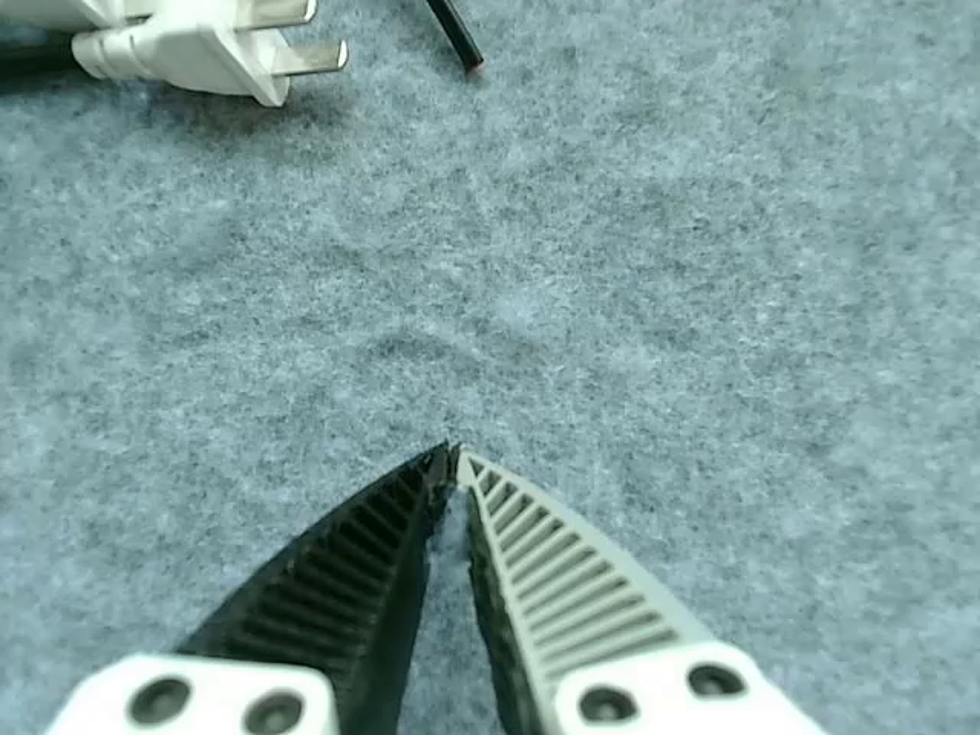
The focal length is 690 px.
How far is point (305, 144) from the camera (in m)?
0.130
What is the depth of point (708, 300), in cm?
12.7
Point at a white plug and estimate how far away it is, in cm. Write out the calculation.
Position in the image: (219, 46)
Edge pixels: (74, 53), (348, 53)
Apparent size = 348 - 74 = 274 px
Actual size ~ 5.3 cm
Distance from the camera = focal length * actual size / apparent size = 690 * 5.3 / 274 = 13.3 cm
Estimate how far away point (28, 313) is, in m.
0.133
